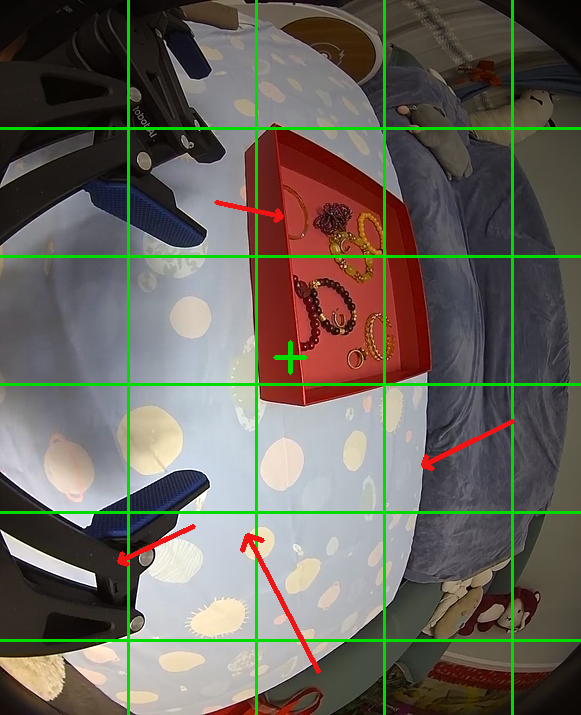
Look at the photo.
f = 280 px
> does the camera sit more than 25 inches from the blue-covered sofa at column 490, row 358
Yes
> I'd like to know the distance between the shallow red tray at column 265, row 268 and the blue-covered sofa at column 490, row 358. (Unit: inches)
45.4
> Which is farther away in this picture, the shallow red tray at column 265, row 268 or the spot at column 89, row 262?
shallow red tray at column 265, row 268
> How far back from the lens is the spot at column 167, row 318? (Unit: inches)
6.9
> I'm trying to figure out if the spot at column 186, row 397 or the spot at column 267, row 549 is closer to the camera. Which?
spot at column 186, row 397
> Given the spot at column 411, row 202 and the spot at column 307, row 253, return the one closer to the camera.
spot at column 307, row 253
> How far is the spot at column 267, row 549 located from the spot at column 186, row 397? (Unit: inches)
6.4
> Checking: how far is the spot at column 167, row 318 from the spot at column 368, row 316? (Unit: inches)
9.2
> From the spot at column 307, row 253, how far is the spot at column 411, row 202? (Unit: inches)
30.9
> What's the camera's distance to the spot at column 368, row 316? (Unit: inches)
12.6
